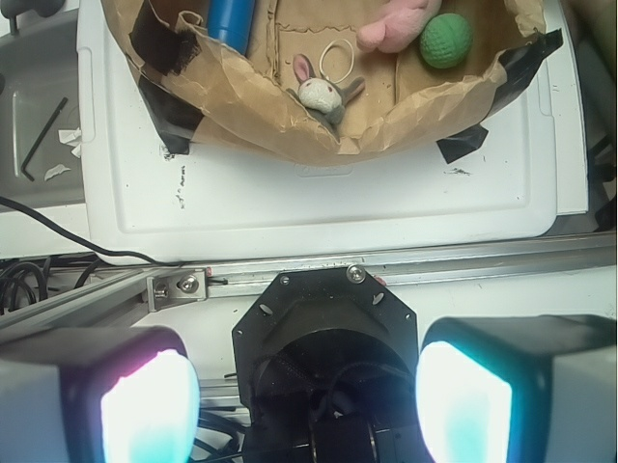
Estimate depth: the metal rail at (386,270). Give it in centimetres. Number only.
27.5
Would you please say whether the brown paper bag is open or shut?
Open
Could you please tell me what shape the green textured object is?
Round, like a ball
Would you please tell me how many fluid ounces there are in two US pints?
32 US fluid ounces
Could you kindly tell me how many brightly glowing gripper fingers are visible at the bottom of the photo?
There are two glowing gripper fingers.
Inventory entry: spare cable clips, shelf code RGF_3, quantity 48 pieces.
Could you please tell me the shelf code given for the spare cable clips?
RGF_3
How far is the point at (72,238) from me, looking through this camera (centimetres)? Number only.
28.5
